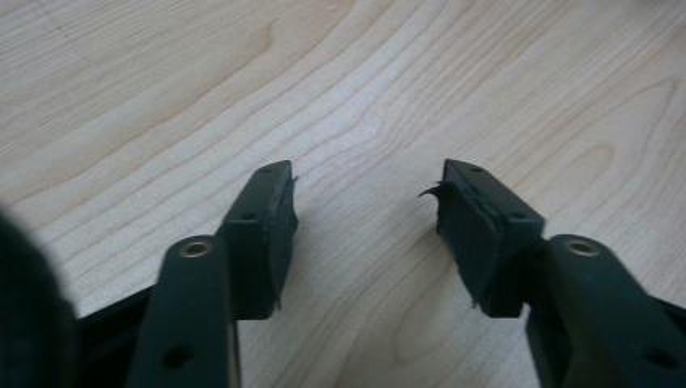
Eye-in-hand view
How much extra distance from the camera does the point at <219, 80> have compared with the point at <563, 201>? Tell me briefly.
Estimated 2.3 centimetres.
Give me the depth of the point at <387, 337>. Tell me briefly.
9.5 centimetres or so.
the camera and the point at <71, 264> more than 6 centimetres apart?
Yep
Can you estimate how far the point at <507, 37> is from the point at <71, 264>? Tell me briefly.
Somewhere around 18.2 centimetres.
What's the depth of the point at <217, 59> in this frame? Tell me briefly.
It's roughly 14.3 centimetres from the lens.
Quick one: depth of the point at <414, 102>? Tell me briefly.
The depth is 13.3 centimetres.
dist the point at <217, 59> to the point at <219, 80>? Tell me briefly.
Straight line: 1.2 centimetres.
